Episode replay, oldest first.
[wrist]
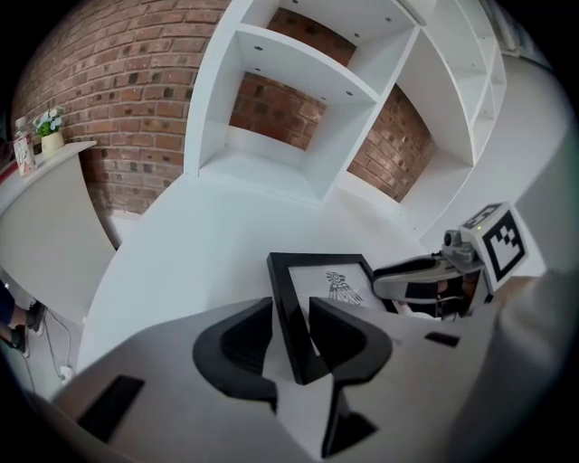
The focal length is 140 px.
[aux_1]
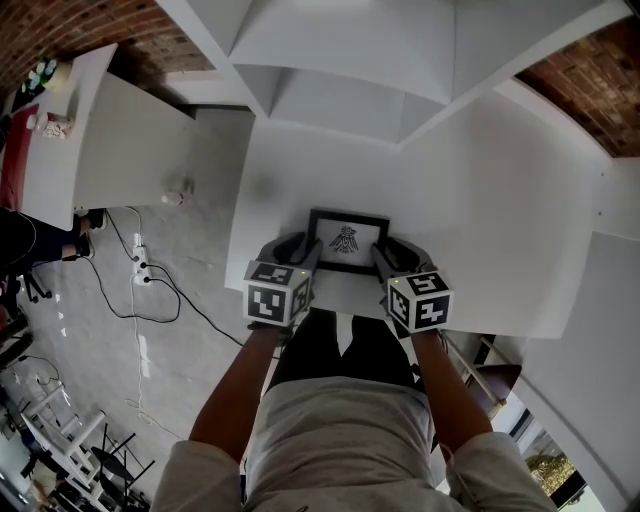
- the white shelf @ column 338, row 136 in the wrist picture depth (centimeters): 26.5
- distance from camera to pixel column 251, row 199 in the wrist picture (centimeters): 22.3
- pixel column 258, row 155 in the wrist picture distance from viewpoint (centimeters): 38.7
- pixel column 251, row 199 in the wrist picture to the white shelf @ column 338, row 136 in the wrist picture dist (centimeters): 24.4
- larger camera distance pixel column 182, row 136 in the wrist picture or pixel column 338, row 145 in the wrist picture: pixel column 182, row 136 in the wrist picture
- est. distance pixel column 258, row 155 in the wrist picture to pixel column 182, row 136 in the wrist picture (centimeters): 30.9
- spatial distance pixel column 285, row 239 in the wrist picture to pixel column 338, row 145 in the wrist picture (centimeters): 24.4
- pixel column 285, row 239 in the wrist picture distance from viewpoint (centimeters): 18.5
